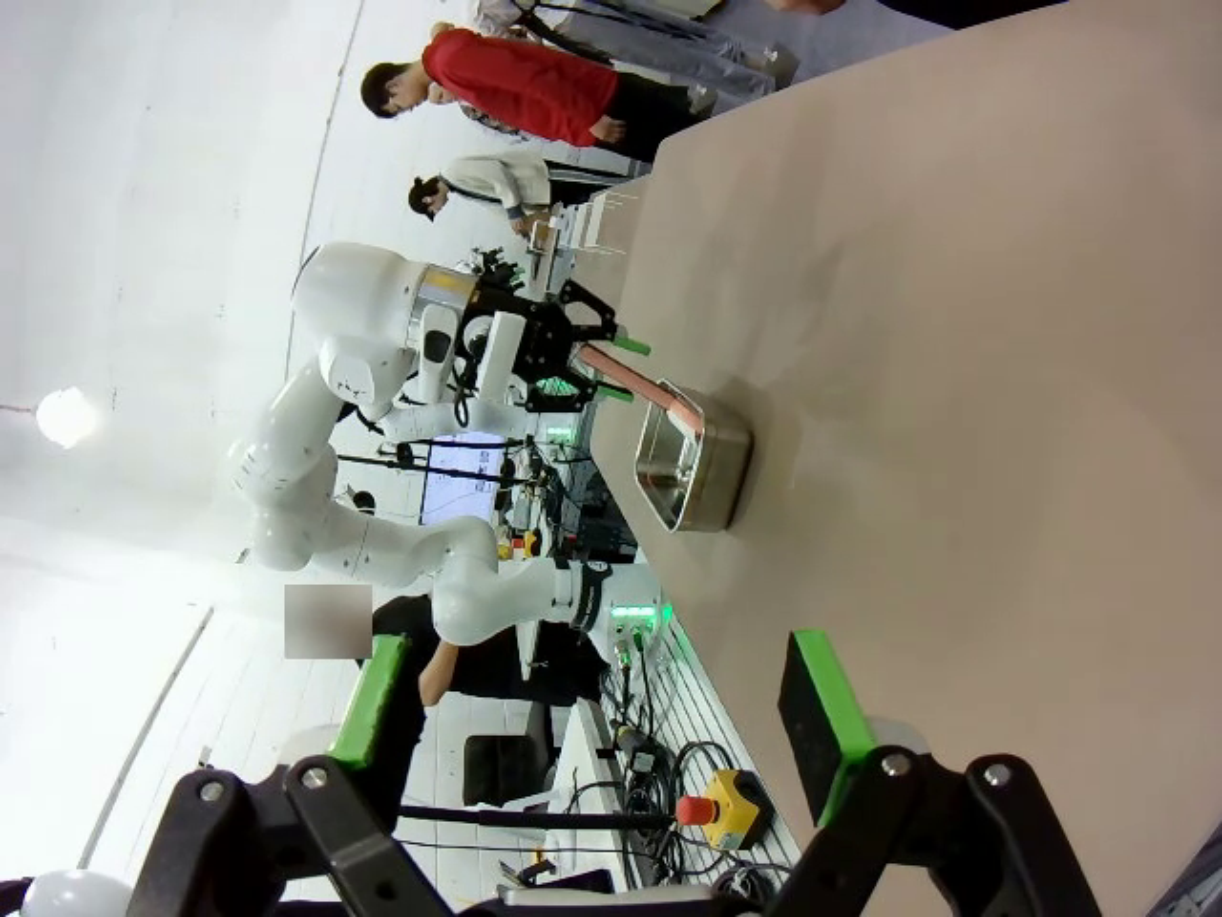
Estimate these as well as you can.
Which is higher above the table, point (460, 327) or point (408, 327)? Point (408, 327).
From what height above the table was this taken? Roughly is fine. Approx. 12 inches.
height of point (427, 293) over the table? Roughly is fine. Approx. 13 inches.
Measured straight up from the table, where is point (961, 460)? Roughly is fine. Approx. 0 inches.
